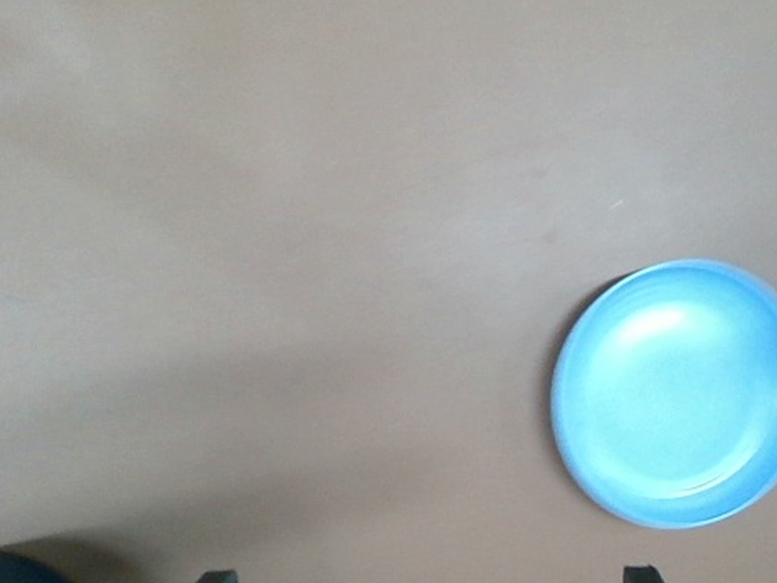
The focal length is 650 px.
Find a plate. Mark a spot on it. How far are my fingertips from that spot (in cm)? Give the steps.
Where the fingertips would meet: pixel (432, 578), depth ≈ 16.4 cm
Plate: pixel (681, 399), depth ≈ 49.1 cm
Forward = object depth − fingertip depth = 49.1 − 16.4 = 32.7 cm
Right of the fingertips ≈ 16.7 cm
Down from the fingertips ≈ -1.7 cm
Straight-line distance = √(forward² + right² + down²) = √(32.7² + 16.7² + (-1.7)²) = 36.8 cm
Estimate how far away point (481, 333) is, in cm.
47.5
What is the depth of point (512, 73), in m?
0.47
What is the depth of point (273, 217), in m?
0.45
